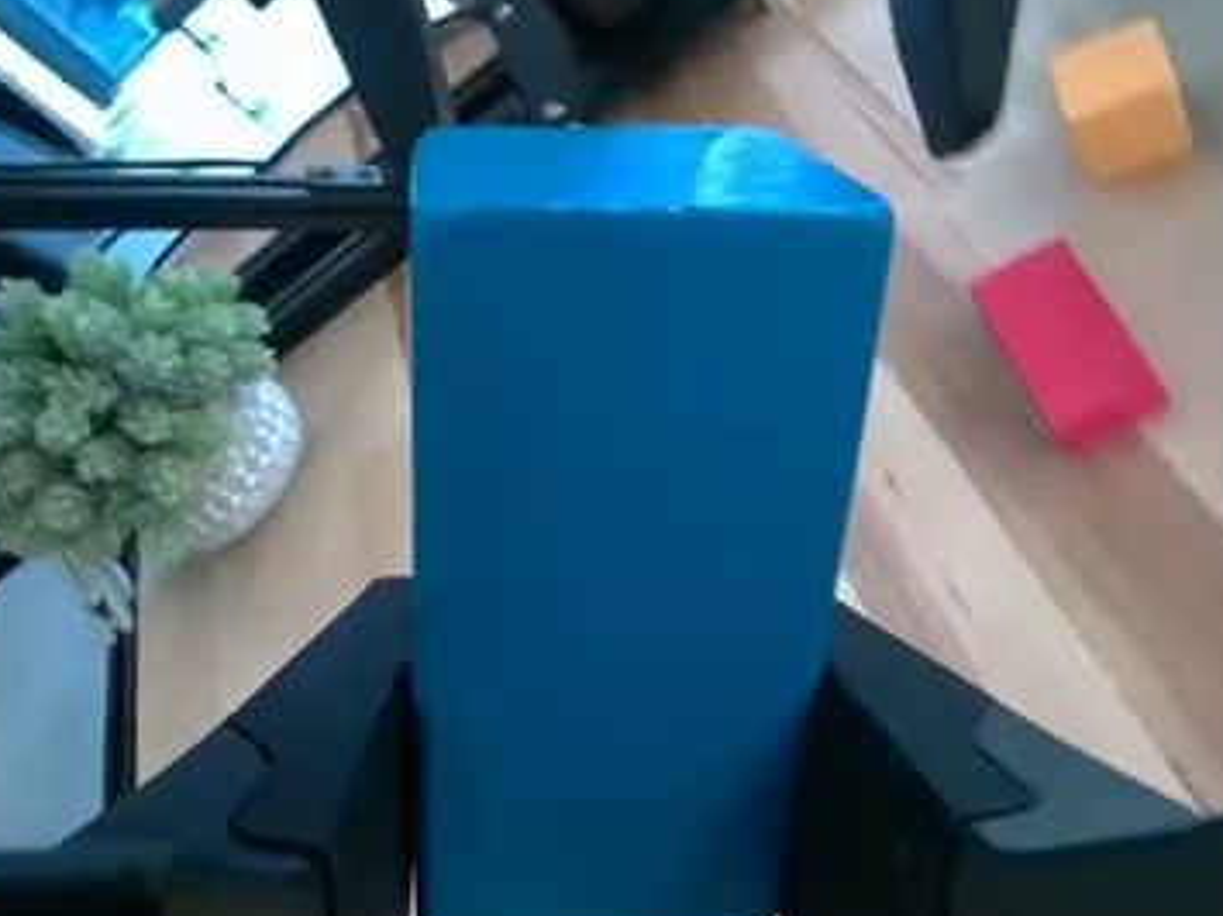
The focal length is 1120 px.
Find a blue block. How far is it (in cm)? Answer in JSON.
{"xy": [649, 266], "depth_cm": 6.9}
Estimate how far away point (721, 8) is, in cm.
49.3
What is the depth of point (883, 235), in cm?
6.9
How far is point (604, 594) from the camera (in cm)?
7.8
